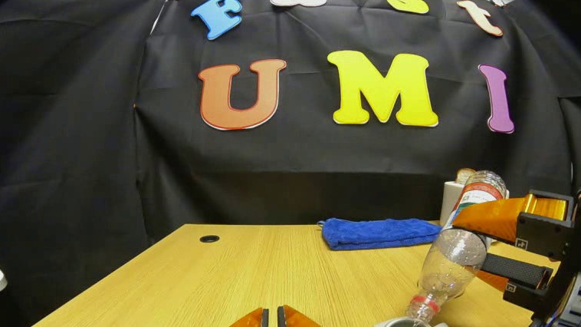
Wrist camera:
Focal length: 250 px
[request] Who's closer to the camera, point x=80, y=216 or point x=186, y=137?
[reply] point x=80, y=216
[request] Which would the camera see as farther away: point x=189, y=253 or point x=211, y=113?
[reply] point x=211, y=113
[request] Which sits closer to the camera, point x=239, y=197 or point x=346, y=313, in this frame?
[reply] point x=346, y=313
[request] Tell me how far into the scene point x=339, y=181 sits, measured from the camera. Use cm. Digits only.
[reply] 71.9
